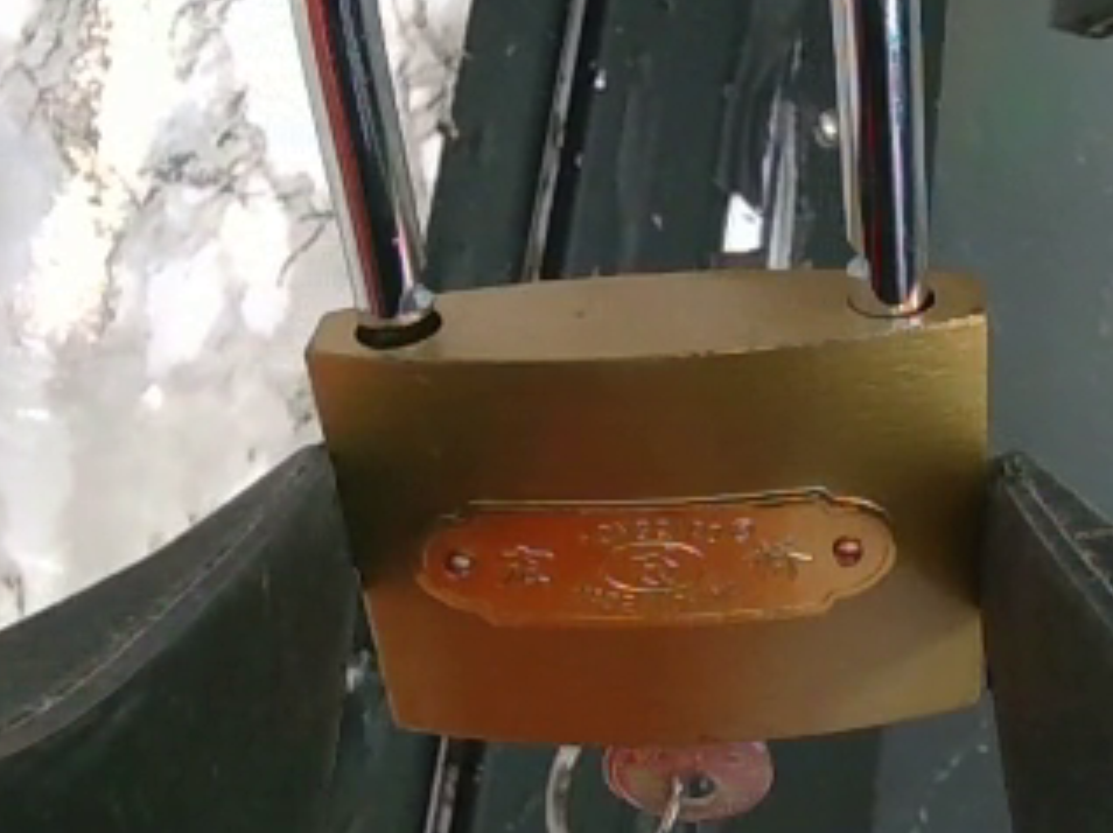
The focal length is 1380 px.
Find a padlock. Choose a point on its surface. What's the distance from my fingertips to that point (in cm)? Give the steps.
Where the fingertips would meet: at (671, 484), depth ≈ 14.9 cm
Padlock: at (663, 512), depth ≈ 13.4 cm
Ahead = object depth - fingertip depth = 13.4 - 14.9 = -1.5 cm
Right of the fingertips ≈ 0.0 cm
Down from the fingertips ≈ 0.1 cm
Straight-line distance = √(ahead² + right² + down²) = √((-1.5)² + 0.0² + 0.1²) = 1.5 cm
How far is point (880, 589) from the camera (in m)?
0.14
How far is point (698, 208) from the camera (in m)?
0.35
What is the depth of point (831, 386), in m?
0.13
